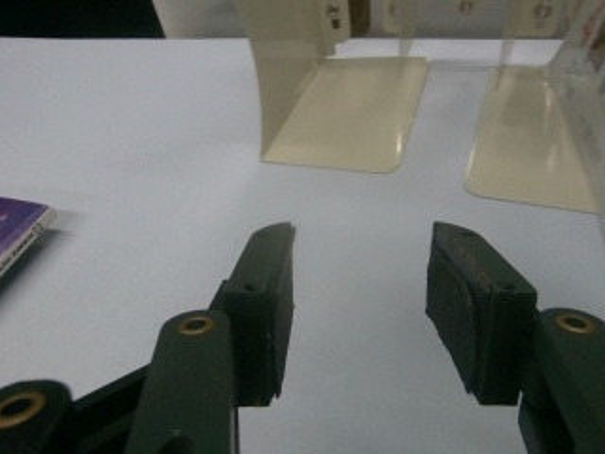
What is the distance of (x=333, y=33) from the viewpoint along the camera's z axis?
323 mm

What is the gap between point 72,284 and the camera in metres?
0.217

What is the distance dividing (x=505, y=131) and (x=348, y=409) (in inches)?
7.22

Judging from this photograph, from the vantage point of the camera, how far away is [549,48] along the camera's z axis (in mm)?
286

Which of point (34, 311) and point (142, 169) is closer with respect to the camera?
point (34, 311)

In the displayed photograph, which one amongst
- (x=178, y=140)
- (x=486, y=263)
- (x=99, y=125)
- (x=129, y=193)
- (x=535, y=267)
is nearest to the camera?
(x=486, y=263)

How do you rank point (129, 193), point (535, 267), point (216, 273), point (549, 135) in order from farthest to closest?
point (129, 193) > point (549, 135) > point (216, 273) > point (535, 267)

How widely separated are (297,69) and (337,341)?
0.661ft

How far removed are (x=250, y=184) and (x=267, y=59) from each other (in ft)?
0.252

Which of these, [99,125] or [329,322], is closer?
[329,322]

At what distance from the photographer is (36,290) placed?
21.9 cm

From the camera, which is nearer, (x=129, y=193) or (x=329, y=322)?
(x=329, y=322)

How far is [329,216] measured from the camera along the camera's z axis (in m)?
0.217

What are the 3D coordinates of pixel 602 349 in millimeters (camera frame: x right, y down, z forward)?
(44, 18, 58)

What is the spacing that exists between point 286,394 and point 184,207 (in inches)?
5.07

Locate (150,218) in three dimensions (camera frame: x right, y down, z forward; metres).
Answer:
(-0.087, -0.005, 0.241)

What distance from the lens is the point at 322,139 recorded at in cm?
26.2

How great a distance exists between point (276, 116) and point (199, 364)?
22.9 centimetres

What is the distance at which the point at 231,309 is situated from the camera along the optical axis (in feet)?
0.235

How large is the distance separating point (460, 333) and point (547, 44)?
300 millimetres

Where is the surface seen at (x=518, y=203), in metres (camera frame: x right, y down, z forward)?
(0.109, -0.012, 0.200)

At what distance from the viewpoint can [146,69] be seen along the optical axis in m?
0.382

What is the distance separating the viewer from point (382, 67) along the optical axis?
0.310 meters
